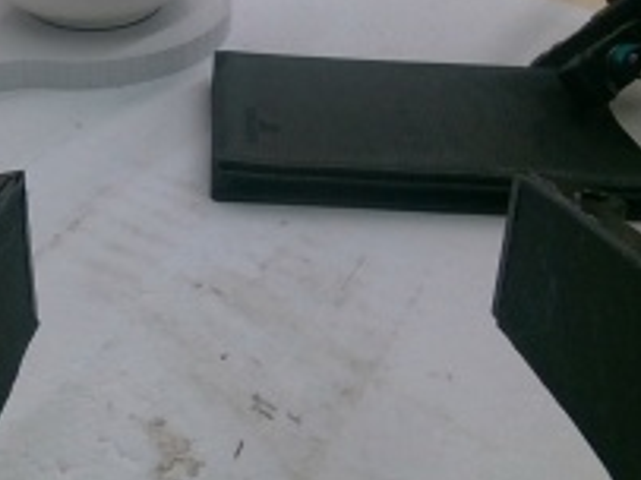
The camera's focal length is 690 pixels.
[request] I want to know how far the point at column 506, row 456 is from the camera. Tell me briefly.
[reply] Estimated at 211 mm.
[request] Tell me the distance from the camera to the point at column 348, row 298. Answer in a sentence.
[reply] The depth is 245 mm.
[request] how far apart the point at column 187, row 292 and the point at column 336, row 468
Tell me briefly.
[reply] About 77 mm apart.
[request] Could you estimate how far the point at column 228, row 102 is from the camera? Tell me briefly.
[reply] 293 mm or so.
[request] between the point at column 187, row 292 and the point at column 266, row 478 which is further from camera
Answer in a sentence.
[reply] I'd go with the point at column 187, row 292.
